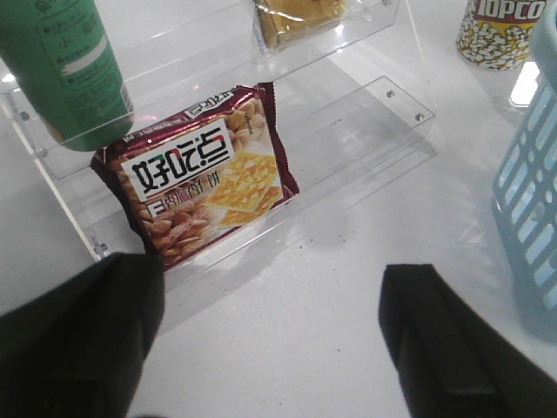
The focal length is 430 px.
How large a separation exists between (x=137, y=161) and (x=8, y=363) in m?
0.243

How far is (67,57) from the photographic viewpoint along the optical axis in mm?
265

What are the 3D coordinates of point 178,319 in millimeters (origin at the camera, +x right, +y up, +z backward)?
(-84, -108, -357)

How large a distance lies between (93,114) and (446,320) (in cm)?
28.4

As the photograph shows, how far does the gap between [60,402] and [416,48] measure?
58.2 cm

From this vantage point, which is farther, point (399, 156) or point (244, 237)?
point (399, 156)

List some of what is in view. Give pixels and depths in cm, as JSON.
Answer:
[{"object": "glossy maroon biscuit packet", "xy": [196, 170], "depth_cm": 32.4}, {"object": "green cylinder", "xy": [65, 65], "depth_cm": 26.8}]

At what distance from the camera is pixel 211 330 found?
13.82 inches

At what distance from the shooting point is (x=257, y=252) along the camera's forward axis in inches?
15.37

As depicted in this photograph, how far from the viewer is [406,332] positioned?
89 mm

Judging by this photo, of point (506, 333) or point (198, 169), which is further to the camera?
point (506, 333)

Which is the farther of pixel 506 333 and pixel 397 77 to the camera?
pixel 397 77

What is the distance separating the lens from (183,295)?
368mm

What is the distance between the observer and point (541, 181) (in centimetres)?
32.2

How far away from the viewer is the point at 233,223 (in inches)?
14.70

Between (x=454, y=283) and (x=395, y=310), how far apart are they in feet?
1.013

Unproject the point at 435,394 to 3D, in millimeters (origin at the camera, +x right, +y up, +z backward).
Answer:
(27, -35, -73)

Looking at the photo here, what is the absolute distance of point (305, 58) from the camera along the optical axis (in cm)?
38.9
